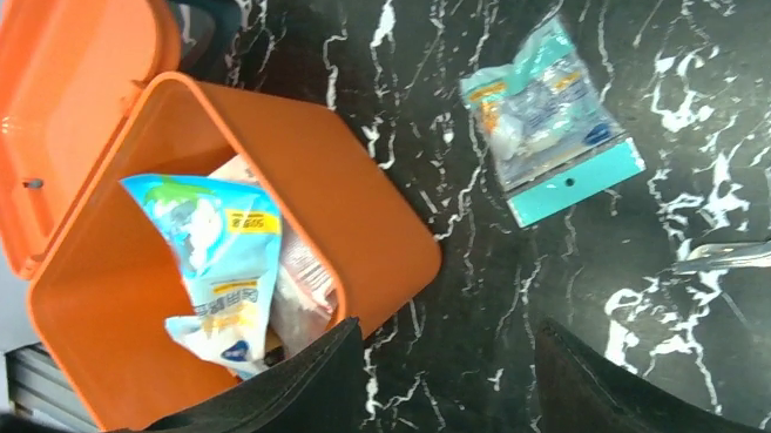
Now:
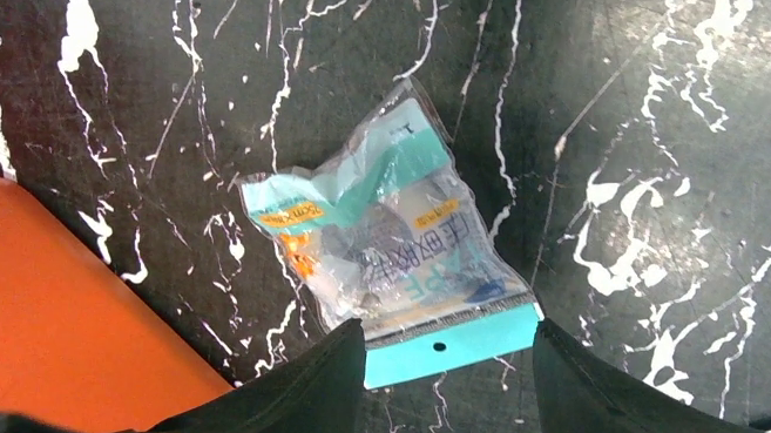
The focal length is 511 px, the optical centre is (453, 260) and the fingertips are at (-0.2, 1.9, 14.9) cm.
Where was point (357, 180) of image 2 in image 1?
[524, 65]
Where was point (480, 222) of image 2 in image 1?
[593, 89]
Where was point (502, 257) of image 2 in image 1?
[607, 111]
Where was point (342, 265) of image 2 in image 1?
[513, 120]
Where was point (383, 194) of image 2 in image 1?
[537, 72]
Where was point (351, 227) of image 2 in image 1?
[520, 95]
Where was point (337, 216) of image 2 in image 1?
[512, 86]
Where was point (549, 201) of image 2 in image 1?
[634, 75]
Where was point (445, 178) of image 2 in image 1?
[571, 60]
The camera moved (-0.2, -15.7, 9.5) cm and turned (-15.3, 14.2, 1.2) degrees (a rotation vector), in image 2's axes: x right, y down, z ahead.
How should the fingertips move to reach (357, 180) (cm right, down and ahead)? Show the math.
Match in image 1: (524, 65)
Lens distortion: small
Without the rotation = (524, 65) rotated by (15.3, -14.2, -1.2) degrees = (391, -114)
Parallax in y = -114 - 180 = -294 px
Pixels from centre = -114 - 260 = -374 px
Depth = (focal length * move down - pixels from centre * move ahead) / parallax = (511 * (-15.7) - (-374) * 9.5) / (-294) = (-8022.7 - (-3553)) / (-294) = -4469.7 / (-294) = 15.2 cm
Right of the camera = (x - centre x) * depth / focal length = (357 - 453) * 15.2 / 511 = -2.9 cm
Down from the camera = (y - centre y) * depth / focal length = (180 - 260) * 15.2 / 511 = -2.4 cm
From the fingertips = (right, down, depth) - fingertips = (-2.9, -2.4, 15.2) - (-0.2, 1.9, 14.9) = (-2.7, -4.3, 0.3) cm
Between the fingers? no
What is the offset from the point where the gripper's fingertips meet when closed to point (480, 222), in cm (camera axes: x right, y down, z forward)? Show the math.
Match in image 1: (593, 89)
Lens distortion: small
Without the rotation = (593, 89) rotated by (15.3, -14.2, -1.2) degrees = (467, -74)
Parallax in y = -74 - 222 = -296 px
Pixels from centre = -74 - 260 = -334 px
Depth = (focal length * move down - pixels from centre * move ahead) / parallax = (511 * (-15.7) - (-334) * 9.5) / (-296) = (-8022.7 - (-3173)) / (-296) = -4849.7 / (-296) = 16.4 cm
Right of the camera = (x - centre x) * depth / focal length = (480 - 453) * 16.4 / 511 = 0.9 cm
Down from the camera = (y - centre y) * depth / focal length = (222 - 260) * 16.4 / 511 = -1.2 cm
From the fingertips = (right, down, depth) - fingertips = (0.9, -1.2, 16.4) - (-0.2, 1.9, 14.9) = (1.1, -3.1, 1.5) cm
Between the fingers? no
